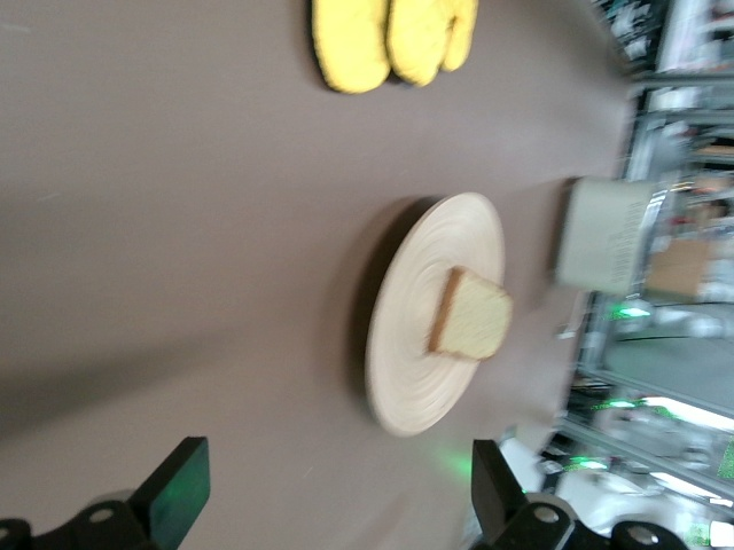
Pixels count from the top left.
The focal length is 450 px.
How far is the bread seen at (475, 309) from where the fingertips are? Around 44.8 centimeters, I'd say.
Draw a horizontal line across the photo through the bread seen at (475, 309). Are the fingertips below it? Yes.
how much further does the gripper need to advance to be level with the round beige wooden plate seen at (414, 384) 37.3 centimeters along the approach axis.
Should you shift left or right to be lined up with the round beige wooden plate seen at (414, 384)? Right for the round beige wooden plate seen at (414, 384).
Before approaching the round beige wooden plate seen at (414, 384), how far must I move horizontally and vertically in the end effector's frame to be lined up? The in-plane displacement from the gripper axis to the round beige wooden plate seen at (414, 384) amounts to 6.3 centimeters to the right and 9.9 centimeters down.
